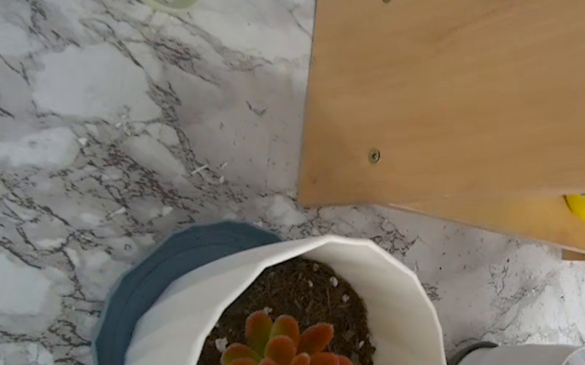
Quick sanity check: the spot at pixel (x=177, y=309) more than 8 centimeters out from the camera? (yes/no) yes
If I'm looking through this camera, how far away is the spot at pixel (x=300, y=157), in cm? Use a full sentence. The depth of the spot at pixel (x=300, y=157) is 34.9 centimeters.
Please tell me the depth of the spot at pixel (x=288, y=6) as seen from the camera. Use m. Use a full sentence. The camera is separated from the spot at pixel (x=288, y=6) by 0.358 meters.
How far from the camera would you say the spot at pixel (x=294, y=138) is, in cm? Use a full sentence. The spot at pixel (x=294, y=138) has a depth from the camera of 35.0 centimeters.
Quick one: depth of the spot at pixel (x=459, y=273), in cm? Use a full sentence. The depth of the spot at pixel (x=459, y=273) is 43.1 centimeters.
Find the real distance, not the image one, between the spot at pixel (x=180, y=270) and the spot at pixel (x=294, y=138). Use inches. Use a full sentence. The straight-line distance between the spot at pixel (x=180, y=270) and the spot at pixel (x=294, y=138) is 4.7 inches.
